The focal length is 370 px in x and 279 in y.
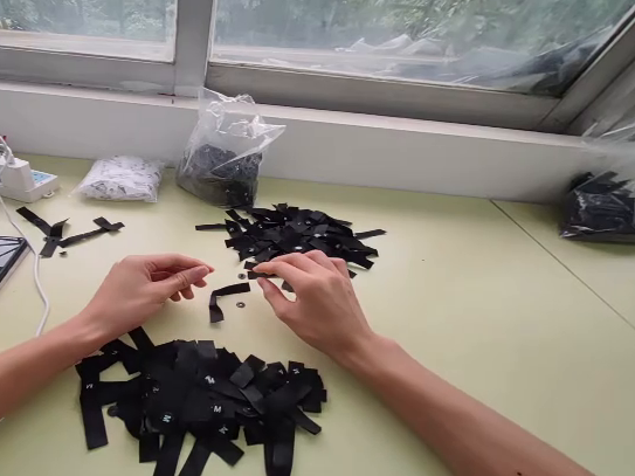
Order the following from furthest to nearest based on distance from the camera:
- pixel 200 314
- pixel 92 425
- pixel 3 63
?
pixel 3 63
pixel 200 314
pixel 92 425

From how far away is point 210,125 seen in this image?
1.434 ft

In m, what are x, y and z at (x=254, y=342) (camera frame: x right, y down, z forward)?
(-0.064, 0.140, 0.375)

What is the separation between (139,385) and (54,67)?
644mm

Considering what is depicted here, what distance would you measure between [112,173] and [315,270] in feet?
1.20

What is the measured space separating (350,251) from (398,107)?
0.42 meters

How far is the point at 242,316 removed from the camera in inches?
15.56

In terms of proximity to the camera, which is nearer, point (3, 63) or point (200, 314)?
point (200, 314)

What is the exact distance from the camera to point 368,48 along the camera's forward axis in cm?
88.0

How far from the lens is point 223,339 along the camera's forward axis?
36.7 centimetres

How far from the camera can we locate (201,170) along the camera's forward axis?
18.51 inches

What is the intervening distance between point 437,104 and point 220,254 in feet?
1.83

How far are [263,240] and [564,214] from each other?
0.54 metres

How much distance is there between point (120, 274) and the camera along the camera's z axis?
302 millimetres

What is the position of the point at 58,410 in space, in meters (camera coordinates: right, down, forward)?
(-0.205, 0.185, 0.259)

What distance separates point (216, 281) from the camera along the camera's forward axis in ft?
1.37

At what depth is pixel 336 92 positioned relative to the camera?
68.3 cm

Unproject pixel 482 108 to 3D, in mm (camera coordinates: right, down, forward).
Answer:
(286, -312, 759)

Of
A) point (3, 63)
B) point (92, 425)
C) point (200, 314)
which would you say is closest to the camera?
point (92, 425)

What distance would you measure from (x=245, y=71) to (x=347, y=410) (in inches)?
25.53

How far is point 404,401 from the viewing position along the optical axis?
338 mm

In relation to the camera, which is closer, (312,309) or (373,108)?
(312,309)

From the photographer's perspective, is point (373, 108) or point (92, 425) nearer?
point (92, 425)
